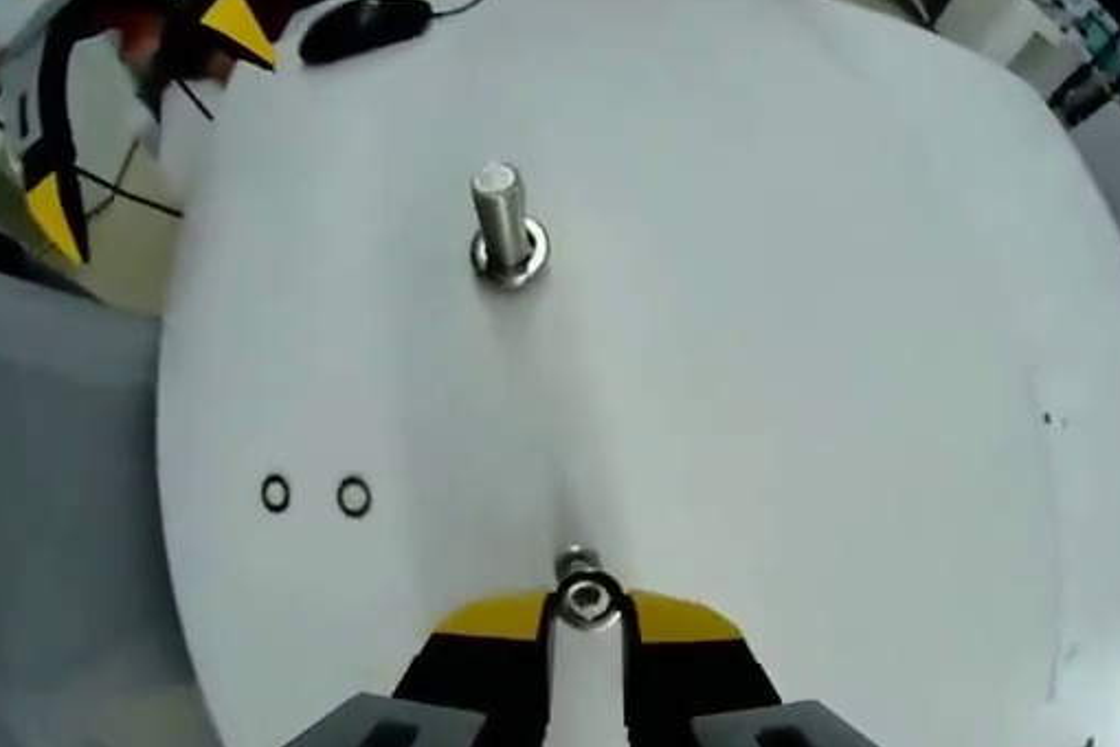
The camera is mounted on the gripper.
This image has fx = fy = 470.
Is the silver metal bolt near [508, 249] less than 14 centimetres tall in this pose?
yes
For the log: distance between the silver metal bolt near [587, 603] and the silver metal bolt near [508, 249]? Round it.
14 centimetres
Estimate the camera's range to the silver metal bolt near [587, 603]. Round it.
13 centimetres
